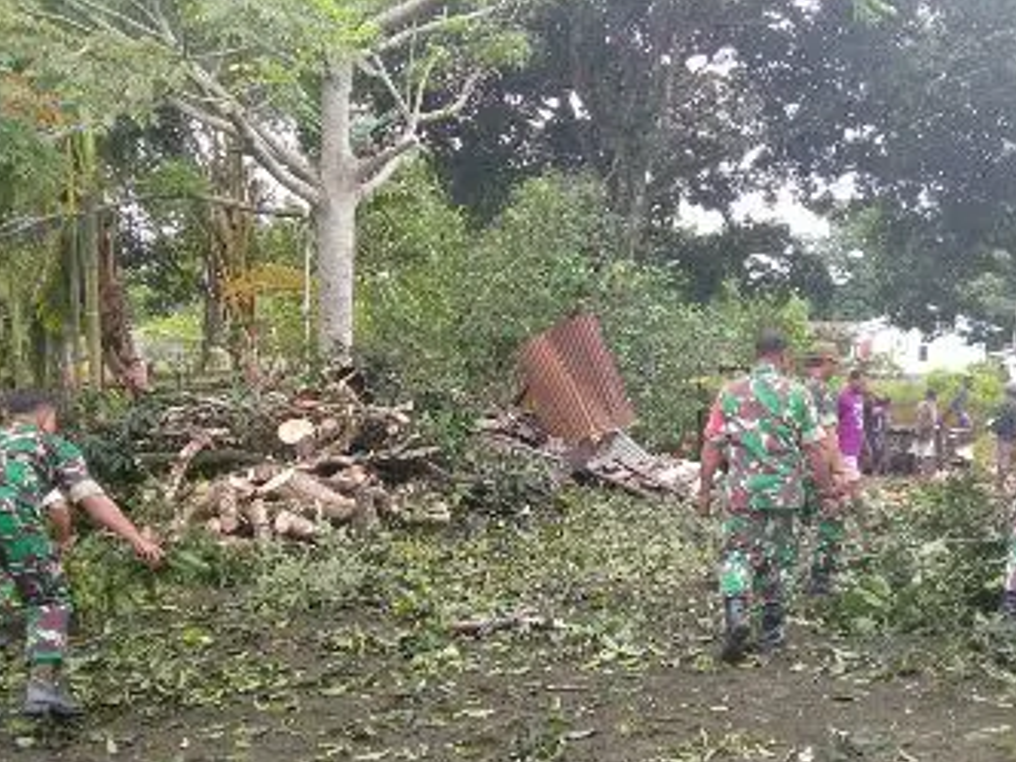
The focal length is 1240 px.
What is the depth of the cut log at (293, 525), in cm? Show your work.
Endpoints: (272, 523), (320, 534)
True size ≈ 39.7 cm
Size in the image = sqrt((320 - 272)^2 + (534 - 523)^2) = 49 px
Distance from the camera = focal length * true size / size in the image = 1240 * 39.7 / 49 = 1004.7 cm
